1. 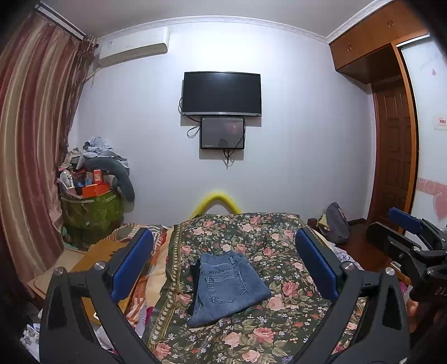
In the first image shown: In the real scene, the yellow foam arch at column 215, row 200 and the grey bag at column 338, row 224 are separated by 1.39 meters, point to point.
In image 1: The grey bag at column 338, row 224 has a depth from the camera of 1.56 meters.
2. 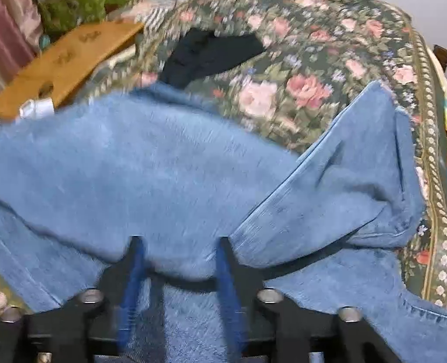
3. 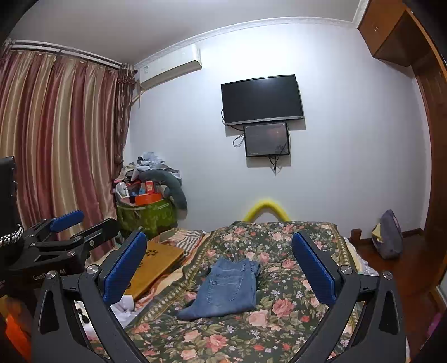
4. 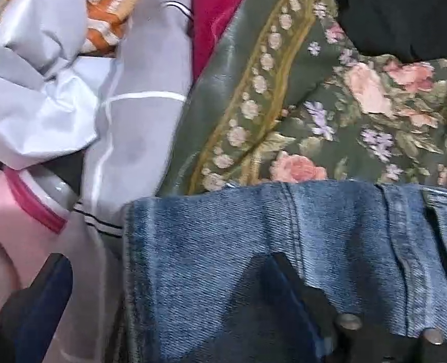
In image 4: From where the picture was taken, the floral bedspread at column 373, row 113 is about 0.24 meters away.
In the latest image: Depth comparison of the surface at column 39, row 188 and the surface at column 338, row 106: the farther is the surface at column 338, row 106.
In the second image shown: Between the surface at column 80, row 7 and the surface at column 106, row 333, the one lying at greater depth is the surface at column 80, row 7.
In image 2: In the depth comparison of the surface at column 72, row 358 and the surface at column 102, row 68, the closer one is the surface at column 72, row 358.
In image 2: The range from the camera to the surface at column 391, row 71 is 0.46 meters.
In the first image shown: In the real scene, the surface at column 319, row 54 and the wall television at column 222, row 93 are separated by 1.44 meters, point to point.
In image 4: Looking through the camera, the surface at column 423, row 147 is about 0.21 meters away.
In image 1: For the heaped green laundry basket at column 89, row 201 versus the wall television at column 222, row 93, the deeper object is the wall television.
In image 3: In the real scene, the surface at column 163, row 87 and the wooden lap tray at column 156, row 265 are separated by 1.94 meters, point to point.
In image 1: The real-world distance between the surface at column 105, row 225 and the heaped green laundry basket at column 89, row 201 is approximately 0.25 meters.
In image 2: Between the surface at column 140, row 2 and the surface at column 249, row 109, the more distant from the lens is the surface at column 140, row 2.
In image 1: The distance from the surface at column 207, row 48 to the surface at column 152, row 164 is 1.33 meters.
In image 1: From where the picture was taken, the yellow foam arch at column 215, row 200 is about 1.65 meters away.
